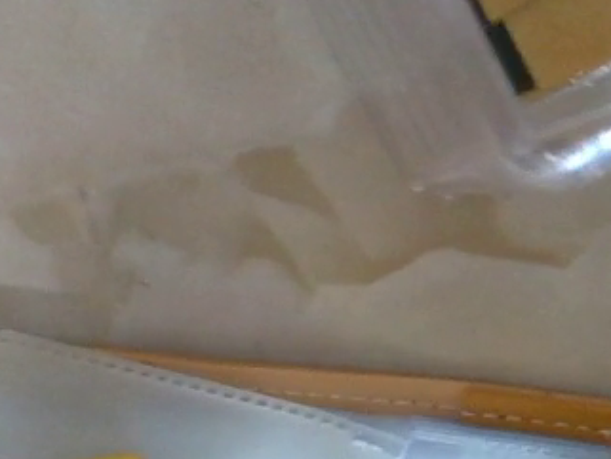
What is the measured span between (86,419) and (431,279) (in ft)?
0.190

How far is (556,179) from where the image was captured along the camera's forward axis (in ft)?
0.301

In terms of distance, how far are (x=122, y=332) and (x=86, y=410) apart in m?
0.014

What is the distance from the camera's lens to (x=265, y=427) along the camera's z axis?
0.111 meters

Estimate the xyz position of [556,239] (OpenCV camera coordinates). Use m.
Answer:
(0.032, 0.001, 0.093)

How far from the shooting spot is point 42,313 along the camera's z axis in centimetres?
11.9

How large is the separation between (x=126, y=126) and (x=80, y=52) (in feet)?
0.039

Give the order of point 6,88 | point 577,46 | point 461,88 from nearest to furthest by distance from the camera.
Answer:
point 577,46 < point 461,88 < point 6,88

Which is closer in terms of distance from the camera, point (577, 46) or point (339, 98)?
point (577, 46)

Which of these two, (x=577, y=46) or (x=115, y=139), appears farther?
(x=115, y=139)

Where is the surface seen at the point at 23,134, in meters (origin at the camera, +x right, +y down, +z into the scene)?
(-0.040, -0.014, 0.113)

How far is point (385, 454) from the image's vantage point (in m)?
0.106

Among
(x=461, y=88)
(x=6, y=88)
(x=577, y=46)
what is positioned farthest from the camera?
(x=6, y=88)

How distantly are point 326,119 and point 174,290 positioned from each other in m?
0.034

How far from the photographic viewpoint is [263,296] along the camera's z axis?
4.24 inches

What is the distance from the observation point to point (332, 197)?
10.1 cm

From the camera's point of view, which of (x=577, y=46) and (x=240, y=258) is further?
(x=240, y=258)

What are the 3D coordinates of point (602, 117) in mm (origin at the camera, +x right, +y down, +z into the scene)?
(37, -14, 88)

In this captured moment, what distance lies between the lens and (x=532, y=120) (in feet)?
0.298

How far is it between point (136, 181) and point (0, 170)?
0.022 metres

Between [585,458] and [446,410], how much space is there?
0.019 meters

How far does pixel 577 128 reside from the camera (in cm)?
8.9

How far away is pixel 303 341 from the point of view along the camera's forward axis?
0.107 m
